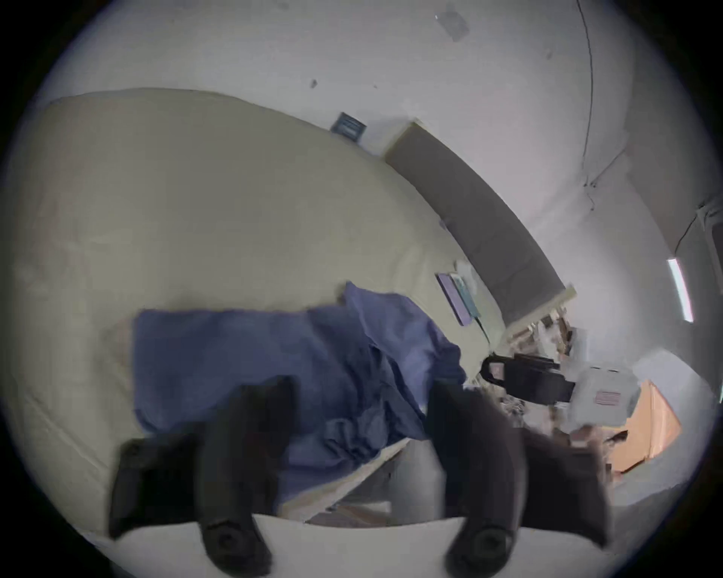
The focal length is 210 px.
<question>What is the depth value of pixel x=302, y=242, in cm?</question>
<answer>approximately 32.1 centimeters</answer>
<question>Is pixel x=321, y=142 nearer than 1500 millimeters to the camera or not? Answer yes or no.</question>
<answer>yes</answer>
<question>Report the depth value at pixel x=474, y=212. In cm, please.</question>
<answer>approximately 79.4 centimeters</answer>
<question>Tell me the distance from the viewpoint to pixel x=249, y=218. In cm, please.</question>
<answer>approximately 27.5 centimeters</answer>
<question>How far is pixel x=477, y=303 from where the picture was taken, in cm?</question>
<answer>approximately 67.5 centimeters</answer>
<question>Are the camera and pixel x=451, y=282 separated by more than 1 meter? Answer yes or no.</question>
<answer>no</answer>
